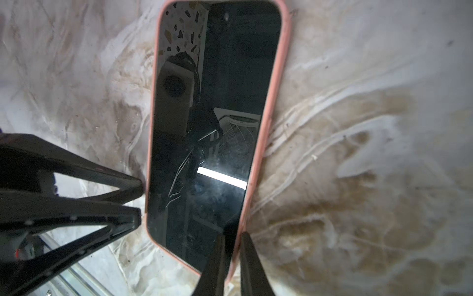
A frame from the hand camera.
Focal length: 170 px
Question: Which side of the frame must the thin salmon-pink rubbery case @ x=283, y=44 be shifted toward so it is in line with the gripper?
Answer: left

Question: Do the gripper's fingertips sit more than 50 mm away from the phone, measured in a straight line?
Answer: yes

Question: As seen in this image, should the gripper go down or up to line up with the thin salmon-pink rubbery case @ x=283, y=44?
Answer: up

